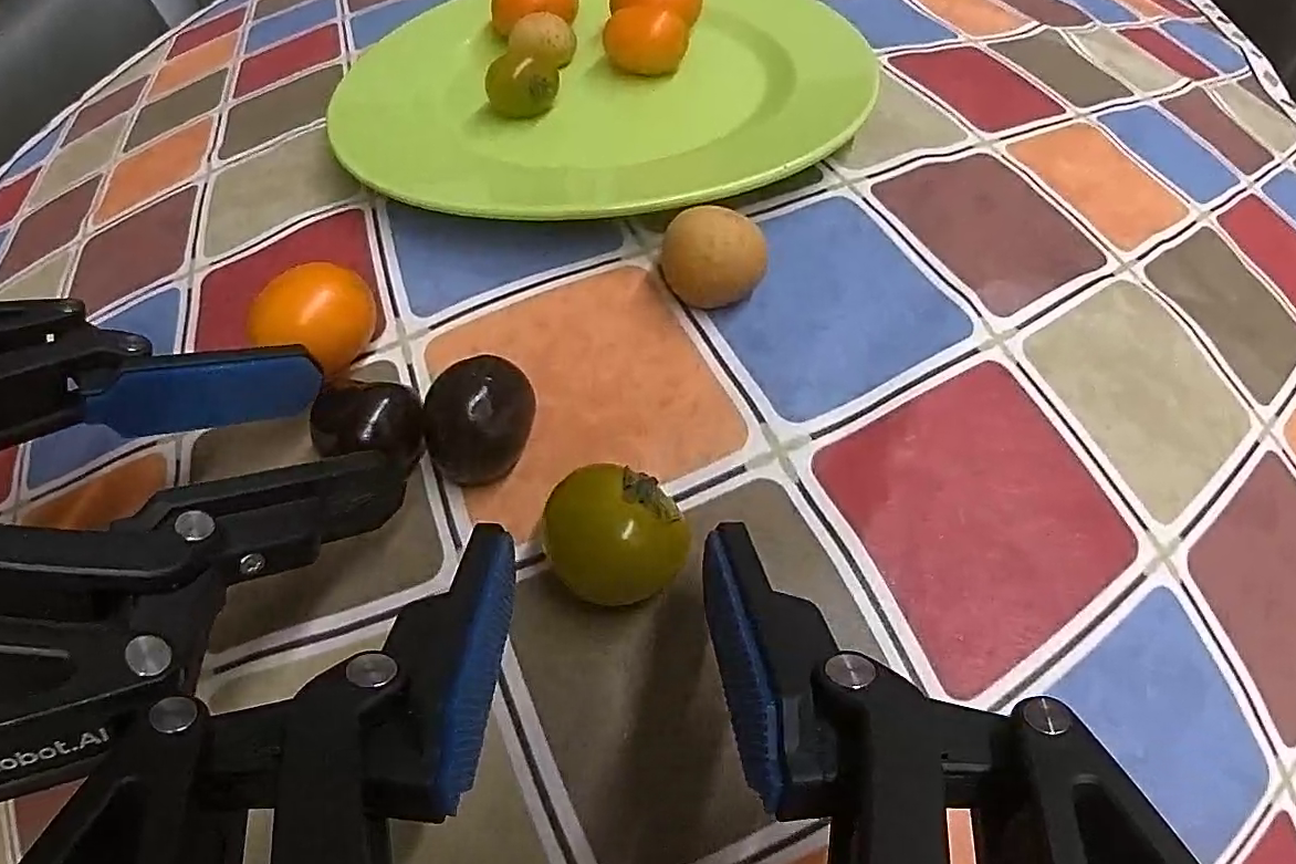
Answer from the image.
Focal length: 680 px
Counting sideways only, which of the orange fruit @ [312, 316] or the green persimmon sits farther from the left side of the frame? The green persimmon.
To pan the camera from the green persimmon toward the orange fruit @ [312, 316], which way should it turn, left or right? Left.
